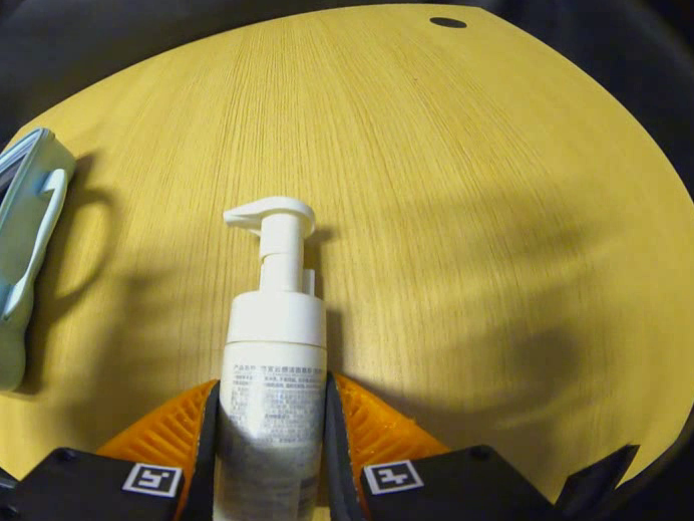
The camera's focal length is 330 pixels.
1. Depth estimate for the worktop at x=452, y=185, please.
roughly 8.2 inches
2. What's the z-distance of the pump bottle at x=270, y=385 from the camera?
roughly 4.4 inches
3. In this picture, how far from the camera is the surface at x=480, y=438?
roughly 5.4 inches
